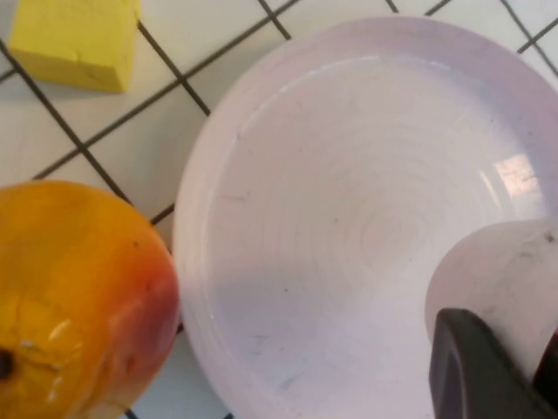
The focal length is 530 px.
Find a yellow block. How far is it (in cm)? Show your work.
Position in the image: (75, 39)
Edge pixels: (12, 28), (133, 48)
Size in pixels = √((133 - 12)² + (48 - 28)²) = 123 px
True size ≈ 4.6 cm
Distance from the camera = focal length · true size / size in pixels = 530 · 4.6 / 123 = 19.8 cm
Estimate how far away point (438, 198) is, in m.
0.25
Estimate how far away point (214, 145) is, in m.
0.22
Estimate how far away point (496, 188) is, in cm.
25.7
